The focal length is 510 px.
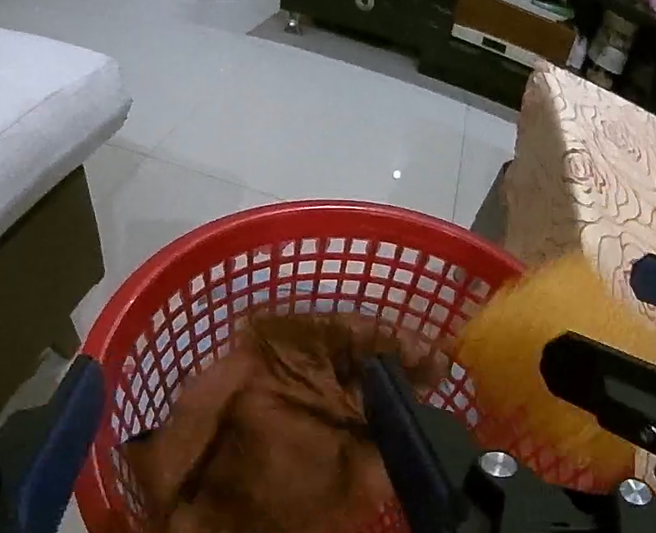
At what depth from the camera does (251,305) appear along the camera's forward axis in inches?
9.67

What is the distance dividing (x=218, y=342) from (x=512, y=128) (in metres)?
1.263

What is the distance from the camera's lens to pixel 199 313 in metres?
0.221

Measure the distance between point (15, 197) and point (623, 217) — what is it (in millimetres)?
495

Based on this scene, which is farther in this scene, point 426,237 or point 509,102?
point 509,102

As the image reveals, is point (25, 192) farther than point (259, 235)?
Yes

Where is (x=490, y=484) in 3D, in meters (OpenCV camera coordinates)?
(0.028, 0.035, 0.074)

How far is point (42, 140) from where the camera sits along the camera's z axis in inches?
12.52

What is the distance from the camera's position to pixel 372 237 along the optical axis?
246 millimetres

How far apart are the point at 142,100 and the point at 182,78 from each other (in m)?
0.143

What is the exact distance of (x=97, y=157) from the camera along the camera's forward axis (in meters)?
0.908

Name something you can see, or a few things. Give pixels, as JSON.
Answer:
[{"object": "red mesh basket", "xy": [296, 236]}, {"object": "brown crumpled wrapper", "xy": [271, 457]}, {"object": "net", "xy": [534, 351]}]

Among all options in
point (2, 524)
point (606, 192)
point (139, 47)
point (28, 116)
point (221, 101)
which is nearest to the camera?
point (2, 524)

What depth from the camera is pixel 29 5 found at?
1.395 m

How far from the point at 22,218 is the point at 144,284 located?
0.245 metres

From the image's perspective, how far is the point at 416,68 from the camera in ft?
4.663

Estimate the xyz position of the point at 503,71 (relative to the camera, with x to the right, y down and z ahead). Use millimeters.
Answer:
(529, -544, 1333)

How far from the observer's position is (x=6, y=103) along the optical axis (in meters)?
0.299
